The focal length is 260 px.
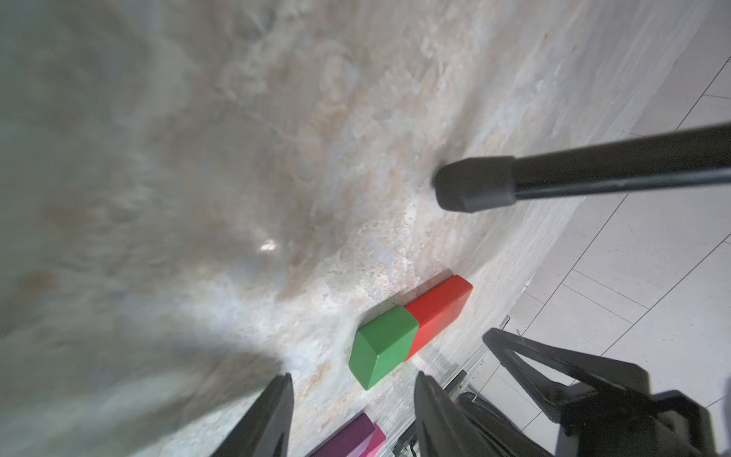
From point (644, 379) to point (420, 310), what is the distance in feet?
0.508

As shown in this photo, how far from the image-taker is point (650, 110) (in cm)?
40.4

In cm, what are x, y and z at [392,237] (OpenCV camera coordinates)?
(1.4, 0.0, 9.9)

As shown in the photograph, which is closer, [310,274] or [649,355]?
[310,274]

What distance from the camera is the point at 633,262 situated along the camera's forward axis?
46.3cm

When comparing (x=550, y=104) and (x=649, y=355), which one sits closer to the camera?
(x=550, y=104)

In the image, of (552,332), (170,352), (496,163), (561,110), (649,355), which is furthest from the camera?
(552,332)

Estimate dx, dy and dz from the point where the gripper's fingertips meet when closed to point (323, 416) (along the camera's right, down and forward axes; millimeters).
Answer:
(-19, 45, 52)

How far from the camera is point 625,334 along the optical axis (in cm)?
49.1

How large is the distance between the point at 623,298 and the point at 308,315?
0.661m

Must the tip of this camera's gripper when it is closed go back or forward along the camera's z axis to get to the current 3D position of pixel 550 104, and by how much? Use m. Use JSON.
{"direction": "forward", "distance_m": 0.040}

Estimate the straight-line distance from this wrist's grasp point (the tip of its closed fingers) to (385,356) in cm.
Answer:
2.3

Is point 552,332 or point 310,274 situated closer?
point 310,274

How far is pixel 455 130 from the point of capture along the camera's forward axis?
0.296 ft

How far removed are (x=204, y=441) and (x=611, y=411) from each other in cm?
23.7

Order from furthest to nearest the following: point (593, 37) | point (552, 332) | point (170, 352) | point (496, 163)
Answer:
1. point (552, 332)
2. point (593, 37)
3. point (496, 163)
4. point (170, 352)

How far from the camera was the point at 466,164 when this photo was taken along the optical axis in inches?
3.37

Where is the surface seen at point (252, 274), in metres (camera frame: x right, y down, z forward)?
(-0.026, 0.008, 0.064)

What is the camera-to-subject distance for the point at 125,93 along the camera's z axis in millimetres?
35

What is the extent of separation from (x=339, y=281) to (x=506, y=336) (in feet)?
0.598

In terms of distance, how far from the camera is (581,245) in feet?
1.685

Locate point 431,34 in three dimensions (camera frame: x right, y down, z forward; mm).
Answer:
(19, -47, 63)

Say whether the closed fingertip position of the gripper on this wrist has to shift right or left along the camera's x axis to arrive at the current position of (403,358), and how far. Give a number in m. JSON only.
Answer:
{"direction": "right", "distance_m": 0.025}

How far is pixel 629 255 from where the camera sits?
0.465 metres

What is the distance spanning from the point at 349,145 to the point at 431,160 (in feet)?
0.126

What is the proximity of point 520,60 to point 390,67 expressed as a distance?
69mm

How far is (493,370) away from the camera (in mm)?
728
